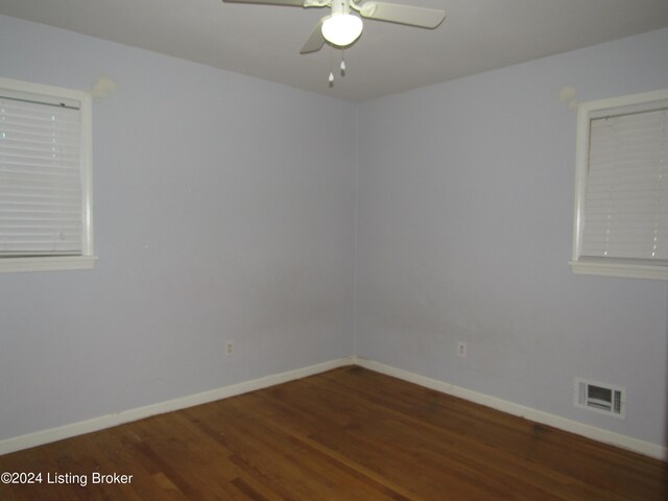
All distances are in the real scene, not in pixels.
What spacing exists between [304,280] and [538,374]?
2054 mm

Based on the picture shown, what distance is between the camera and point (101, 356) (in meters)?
3.02

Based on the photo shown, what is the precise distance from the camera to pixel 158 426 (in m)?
3.09

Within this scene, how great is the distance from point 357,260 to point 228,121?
184 centimetres

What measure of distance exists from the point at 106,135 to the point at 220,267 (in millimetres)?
1234

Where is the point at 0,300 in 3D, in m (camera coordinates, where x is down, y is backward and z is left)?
(0.29, -2.65, 1.97)

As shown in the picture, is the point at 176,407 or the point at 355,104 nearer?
the point at 176,407

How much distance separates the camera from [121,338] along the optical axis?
10.2 ft

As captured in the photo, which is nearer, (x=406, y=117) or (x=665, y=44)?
(x=665, y=44)

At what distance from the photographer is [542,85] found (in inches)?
125

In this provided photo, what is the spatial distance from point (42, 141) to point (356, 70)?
87.3 inches

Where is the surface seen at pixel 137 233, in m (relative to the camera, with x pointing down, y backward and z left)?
(-0.12, -3.13, 1.37)

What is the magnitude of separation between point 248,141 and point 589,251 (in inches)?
105

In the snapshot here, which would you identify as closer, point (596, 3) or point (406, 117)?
point (596, 3)

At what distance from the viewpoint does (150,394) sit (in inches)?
128

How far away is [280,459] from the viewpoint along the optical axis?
2686mm

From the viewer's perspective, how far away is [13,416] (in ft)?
8.86

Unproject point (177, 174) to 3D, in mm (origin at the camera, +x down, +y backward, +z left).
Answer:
(-556, -3303, 1146)

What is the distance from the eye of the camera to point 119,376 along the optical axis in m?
3.10

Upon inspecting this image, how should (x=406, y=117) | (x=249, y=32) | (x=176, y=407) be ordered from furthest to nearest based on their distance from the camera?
1. (x=406, y=117)
2. (x=176, y=407)
3. (x=249, y=32)

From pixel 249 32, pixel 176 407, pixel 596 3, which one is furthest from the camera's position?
pixel 176 407

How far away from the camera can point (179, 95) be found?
3.29 meters

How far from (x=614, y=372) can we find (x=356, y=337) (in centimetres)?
230
